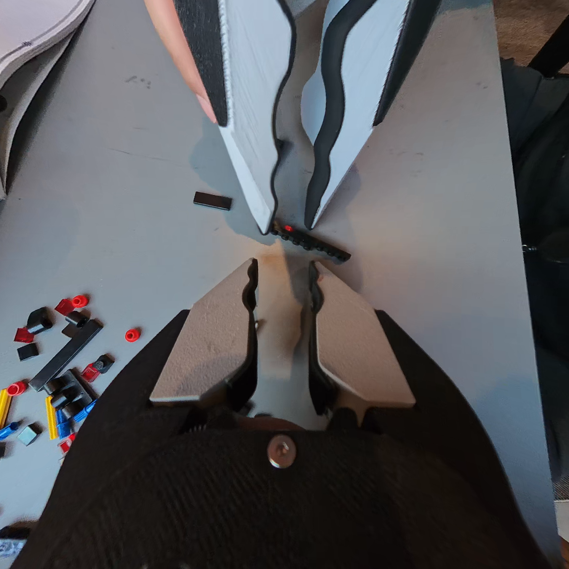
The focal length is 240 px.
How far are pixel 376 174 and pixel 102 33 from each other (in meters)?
0.224

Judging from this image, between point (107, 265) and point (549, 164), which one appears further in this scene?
point (549, 164)

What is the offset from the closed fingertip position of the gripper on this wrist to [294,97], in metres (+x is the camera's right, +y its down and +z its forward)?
(0.007, -0.123, 0.025)

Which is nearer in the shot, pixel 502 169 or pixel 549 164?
pixel 502 169

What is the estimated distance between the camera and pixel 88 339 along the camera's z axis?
144 millimetres

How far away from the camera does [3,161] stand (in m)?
0.149

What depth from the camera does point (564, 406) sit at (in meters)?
0.255

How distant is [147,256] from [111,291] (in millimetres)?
30

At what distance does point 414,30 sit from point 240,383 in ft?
0.468

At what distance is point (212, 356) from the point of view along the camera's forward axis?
75 mm

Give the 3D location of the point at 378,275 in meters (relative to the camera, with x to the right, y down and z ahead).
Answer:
(0.065, -0.006, 0.163)

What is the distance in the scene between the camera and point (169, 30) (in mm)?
89

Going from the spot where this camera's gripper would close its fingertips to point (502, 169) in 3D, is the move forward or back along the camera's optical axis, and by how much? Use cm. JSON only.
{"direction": "forward", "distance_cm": 2.7}

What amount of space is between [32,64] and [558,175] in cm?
42.0

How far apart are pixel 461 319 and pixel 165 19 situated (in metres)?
0.217

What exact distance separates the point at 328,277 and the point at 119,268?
0.435 ft

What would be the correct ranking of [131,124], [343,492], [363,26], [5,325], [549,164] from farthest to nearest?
[549,164], [131,124], [5,325], [363,26], [343,492]

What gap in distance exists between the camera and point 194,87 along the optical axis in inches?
3.93

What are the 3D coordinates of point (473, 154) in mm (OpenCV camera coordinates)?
(142, -98, 179)

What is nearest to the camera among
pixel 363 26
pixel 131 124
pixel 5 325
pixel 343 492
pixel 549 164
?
pixel 343 492

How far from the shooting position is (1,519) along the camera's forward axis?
0.131 meters

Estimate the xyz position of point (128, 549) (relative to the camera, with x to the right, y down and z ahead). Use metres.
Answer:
(-0.025, 0.042, 0.038)

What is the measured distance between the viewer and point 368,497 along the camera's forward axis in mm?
44

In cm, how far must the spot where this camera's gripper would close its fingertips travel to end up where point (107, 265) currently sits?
11.3

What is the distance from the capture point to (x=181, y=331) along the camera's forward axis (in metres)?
0.084

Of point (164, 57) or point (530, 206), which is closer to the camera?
point (164, 57)

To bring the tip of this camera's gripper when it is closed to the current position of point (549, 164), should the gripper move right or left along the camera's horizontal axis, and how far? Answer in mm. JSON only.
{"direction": "right", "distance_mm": 250}
